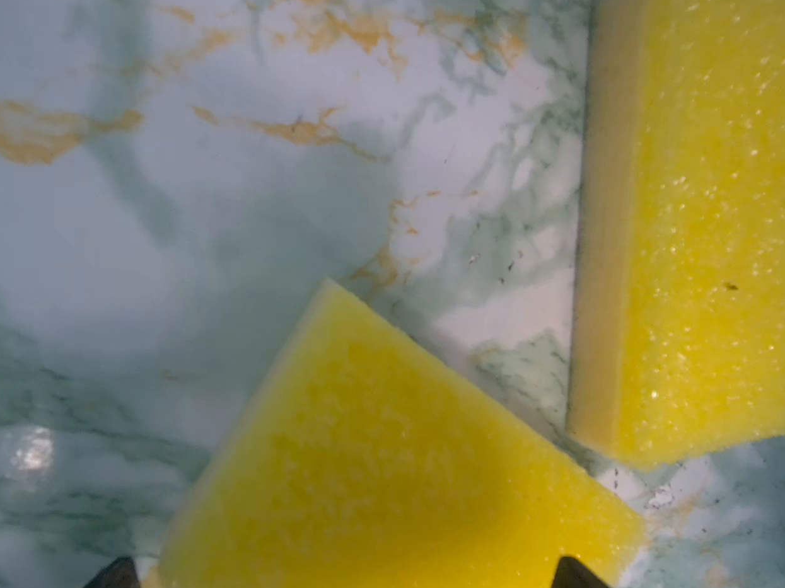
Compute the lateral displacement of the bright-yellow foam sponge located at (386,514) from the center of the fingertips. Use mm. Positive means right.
10
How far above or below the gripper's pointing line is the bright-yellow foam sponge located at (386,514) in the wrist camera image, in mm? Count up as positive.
12
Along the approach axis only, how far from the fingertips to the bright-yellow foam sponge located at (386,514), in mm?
7
